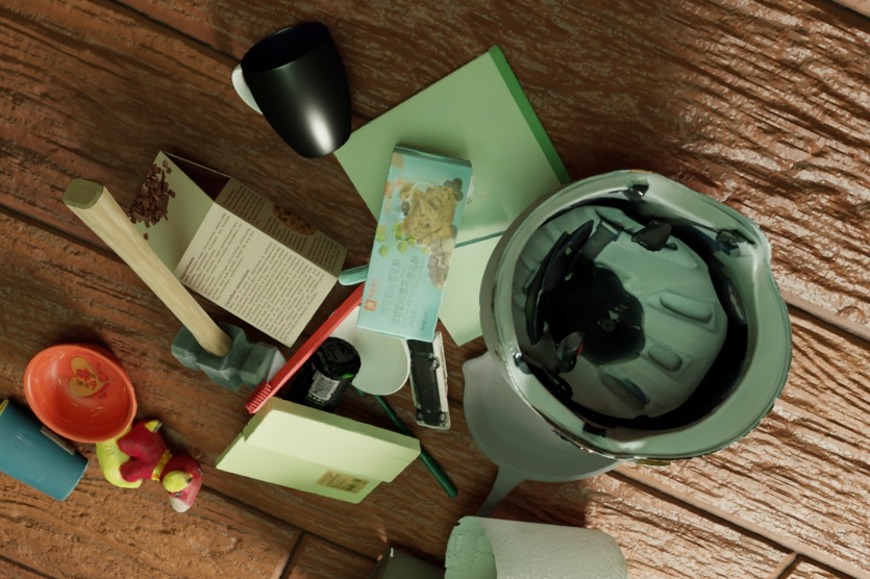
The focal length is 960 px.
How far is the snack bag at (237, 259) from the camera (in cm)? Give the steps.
Edge pixels: (139, 188), (325, 299)
Actual size ~ 21.4 cm
Size in pixels = sqrt((325 - 139)**2 + (299 - 188)**2) = 217 px
Depth = focal length * actual size / size in pixels = 960 * 21.4 / 217 = 94.7 cm
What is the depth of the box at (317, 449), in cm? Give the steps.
Edge pixels: (238, 433), (399, 474)
Actual size ~ 17.9 cm
Size in pixels = sqrt((399 - 238)**2 + (474 - 433)**2) = 166 px
Depth = focal length * actual size / size in pixels = 960 * 17.9 / 166 = 103.5 cm
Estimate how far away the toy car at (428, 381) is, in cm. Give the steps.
Edge pixels: (436, 331), (445, 430)
Actual size ~ 10.4 cm
Size in pixels = sqrt((445 - 436)**2 + (430 - 331)**2) = 99 px
Depth = focal length * actual size / size in pixels = 960 * 10.4 / 99 = 100.8 cm
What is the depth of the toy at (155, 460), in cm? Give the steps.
Edge pixels: (95, 444), (200, 489)
Actual size ~ 13.3 cm
Size in pixels = sqrt((200 - 95)**2 + (489 - 444)**2) = 114 px
Depth = focal length * actual size / size in pixels = 960 * 13.3 / 114 = 112.0 cm
